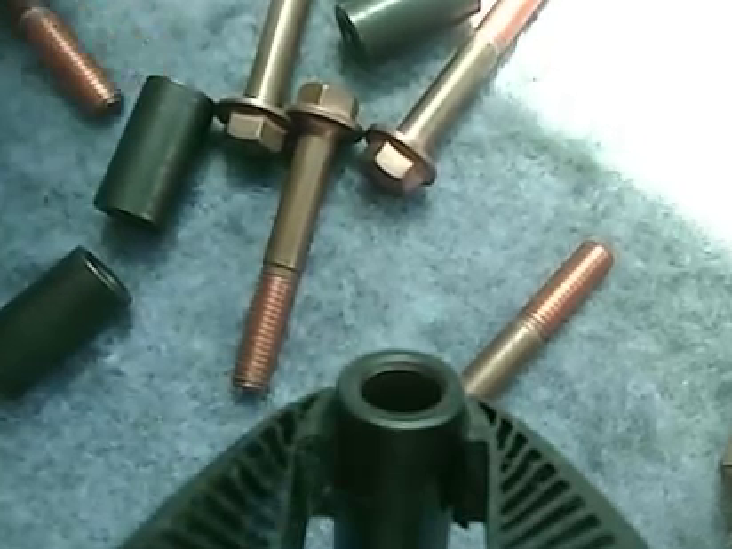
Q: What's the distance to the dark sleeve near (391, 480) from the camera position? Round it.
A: 11 centimetres.
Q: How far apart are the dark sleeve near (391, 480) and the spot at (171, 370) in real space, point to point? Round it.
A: 9 centimetres.
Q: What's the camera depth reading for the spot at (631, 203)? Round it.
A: 20 centimetres.
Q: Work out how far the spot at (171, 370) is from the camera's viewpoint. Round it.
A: 19 centimetres.
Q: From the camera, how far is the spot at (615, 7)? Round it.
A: 21 centimetres.
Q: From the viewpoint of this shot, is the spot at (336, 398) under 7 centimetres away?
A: No.
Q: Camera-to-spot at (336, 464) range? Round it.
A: 12 centimetres.
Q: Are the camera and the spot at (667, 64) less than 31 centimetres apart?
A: Yes.
